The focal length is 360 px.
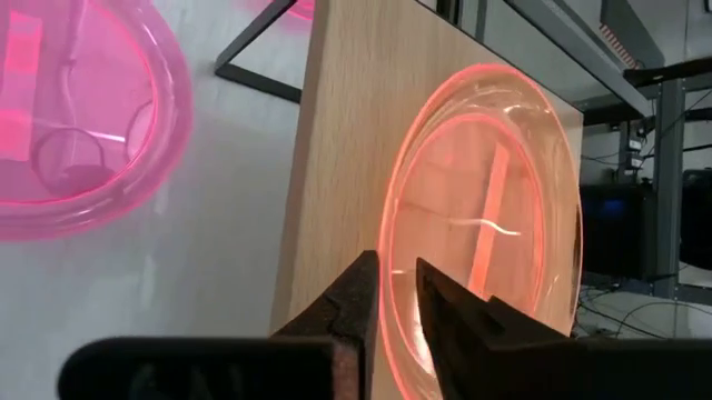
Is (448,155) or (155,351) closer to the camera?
(155,351)

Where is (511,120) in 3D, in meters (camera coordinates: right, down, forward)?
(0.072, -0.039, 0.169)

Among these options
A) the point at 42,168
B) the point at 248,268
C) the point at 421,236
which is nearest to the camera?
the point at 421,236

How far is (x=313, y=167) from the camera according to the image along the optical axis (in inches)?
4.73

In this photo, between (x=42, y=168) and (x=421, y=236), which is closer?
(x=421, y=236)

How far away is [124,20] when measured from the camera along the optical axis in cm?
21.0

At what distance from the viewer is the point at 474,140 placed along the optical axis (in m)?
0.162

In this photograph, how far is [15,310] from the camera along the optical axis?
18.1cm

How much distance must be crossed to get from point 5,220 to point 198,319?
0.112m

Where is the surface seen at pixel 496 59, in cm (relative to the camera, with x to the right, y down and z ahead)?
(6.9, -7.2, 18.1)

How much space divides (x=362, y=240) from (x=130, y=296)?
0.162 m

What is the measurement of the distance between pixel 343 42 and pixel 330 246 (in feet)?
0.234

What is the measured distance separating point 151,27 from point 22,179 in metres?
0.111

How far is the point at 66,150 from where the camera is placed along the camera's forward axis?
19.3cm

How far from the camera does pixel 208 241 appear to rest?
0.779 feet

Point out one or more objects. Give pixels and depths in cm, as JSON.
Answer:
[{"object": "light-wood shelf", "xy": [333, 132], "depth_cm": 12.4}, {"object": "orange plate", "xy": [488, 211], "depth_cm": 17.3}]

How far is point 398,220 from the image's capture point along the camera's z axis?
13.9cm

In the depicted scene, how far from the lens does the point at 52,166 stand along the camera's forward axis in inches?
7.48
